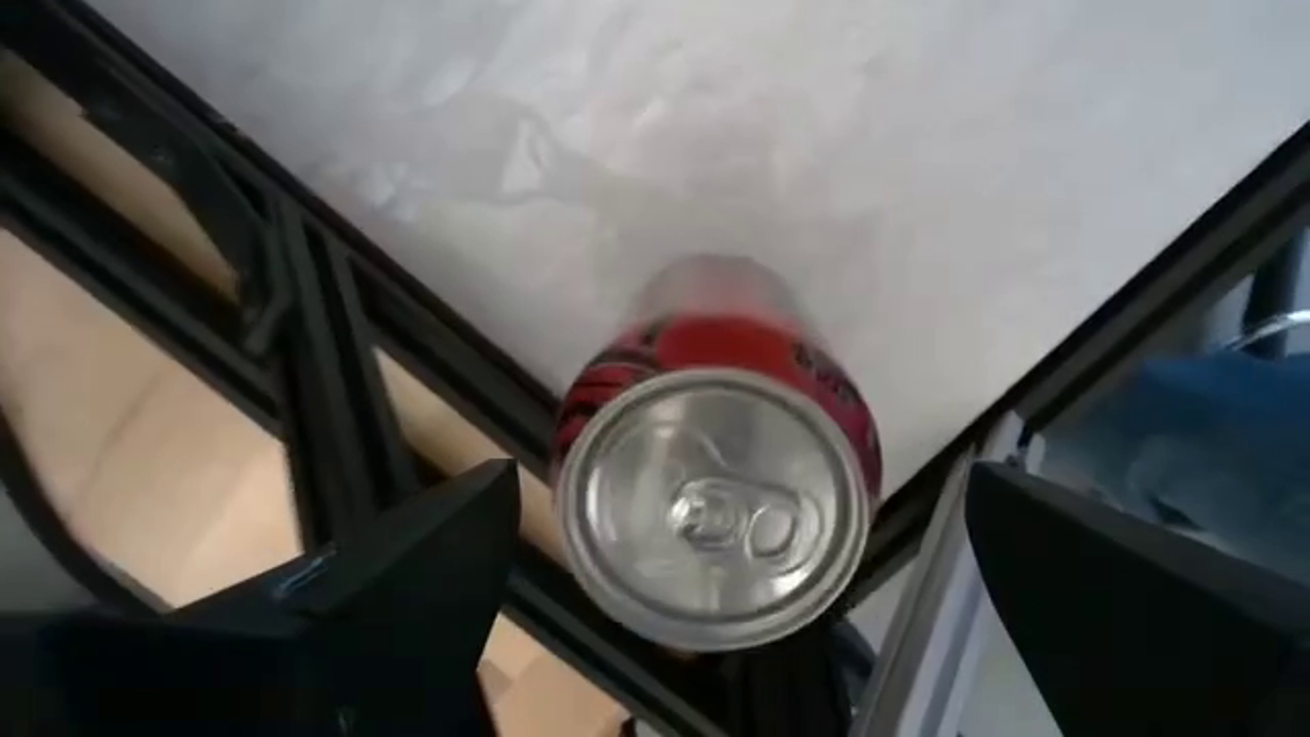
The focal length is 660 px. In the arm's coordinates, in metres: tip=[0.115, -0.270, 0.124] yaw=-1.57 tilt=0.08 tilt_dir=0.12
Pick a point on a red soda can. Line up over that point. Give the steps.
Red soda can: pixel (719, 494)
Spot straight below the gripper: (717, 462)
Error right in the picture: about 0.000 m
Error up in the picture: about -0.007 m
Picture right, in the arm's axes = (cos(yaw), sin(yaw)) = (cos(-1.57), sin(-1.57)) = (0.001, -1.000)
Picture up, in the arm's axes = (-sin(yaw), cos(yaw)) = (1.000, 0.001)
Move = error right * picture right + error up * picture up = 0.000 * (0.001, -1.000) + (-0.007) * (1.000, 0.001) = (-0.007, 0.000) m
Goal = tip + move = (0.115, -0.270) + (-0.007, 0.000) = (0.108, -0.270) m
Length of the move = sqrt((-0.007)^2 + 0.000^2) = 0.007 m
Already lined up (within 0.02 m)? 0.007 < 0.02, so yes
